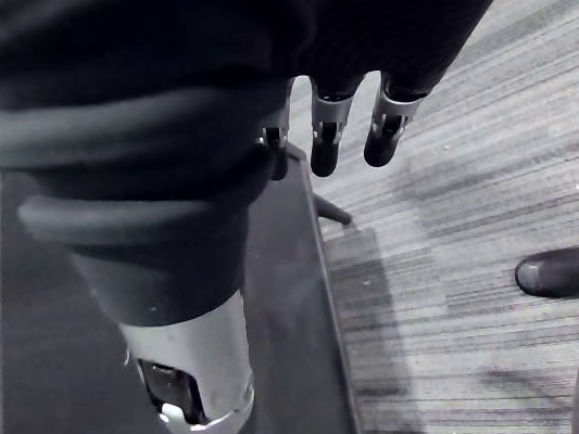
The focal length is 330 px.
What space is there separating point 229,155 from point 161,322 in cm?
3.5

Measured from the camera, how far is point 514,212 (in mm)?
562

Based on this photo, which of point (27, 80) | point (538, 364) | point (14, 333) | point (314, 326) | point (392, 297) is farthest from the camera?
point (392, 297)

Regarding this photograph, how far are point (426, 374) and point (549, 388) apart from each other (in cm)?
17.5

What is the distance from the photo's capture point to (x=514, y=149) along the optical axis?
1.898 feet

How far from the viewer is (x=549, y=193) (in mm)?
544

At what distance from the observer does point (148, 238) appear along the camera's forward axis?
0.052 meters

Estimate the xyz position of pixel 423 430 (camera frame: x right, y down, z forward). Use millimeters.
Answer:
(239, 381, 573)

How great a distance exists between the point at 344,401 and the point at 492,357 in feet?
1.065

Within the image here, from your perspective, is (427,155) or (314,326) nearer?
(314,326)

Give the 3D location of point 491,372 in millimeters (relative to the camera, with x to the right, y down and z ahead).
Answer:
(332, 256, 537)

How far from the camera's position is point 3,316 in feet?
0.439

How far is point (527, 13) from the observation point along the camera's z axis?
60.5 centimetres

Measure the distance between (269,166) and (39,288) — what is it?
0.150 meters

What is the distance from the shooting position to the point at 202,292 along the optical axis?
0.062 m

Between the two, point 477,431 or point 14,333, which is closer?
point 14,333

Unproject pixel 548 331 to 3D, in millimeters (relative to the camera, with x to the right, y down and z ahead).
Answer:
(399, 178, 511)

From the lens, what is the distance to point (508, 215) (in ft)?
1.853

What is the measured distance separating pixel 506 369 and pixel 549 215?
0.256 meters

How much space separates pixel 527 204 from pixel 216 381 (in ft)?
2.078

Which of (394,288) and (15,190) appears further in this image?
(394,288)

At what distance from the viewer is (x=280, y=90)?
0.192ft

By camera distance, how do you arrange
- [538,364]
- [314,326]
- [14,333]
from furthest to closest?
1. [538,364]
2. [314,326]
3. [14,333]
